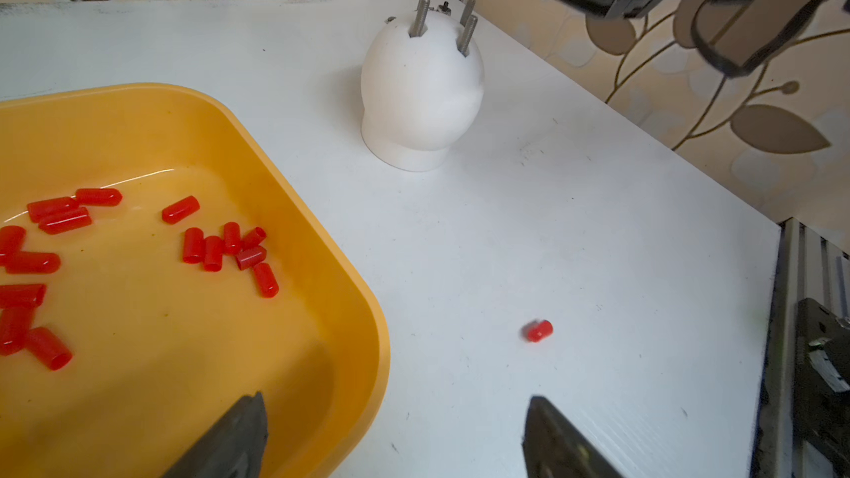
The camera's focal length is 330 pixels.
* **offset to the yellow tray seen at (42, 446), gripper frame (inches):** left by 6.4; down by 2.7; forward by 1.2
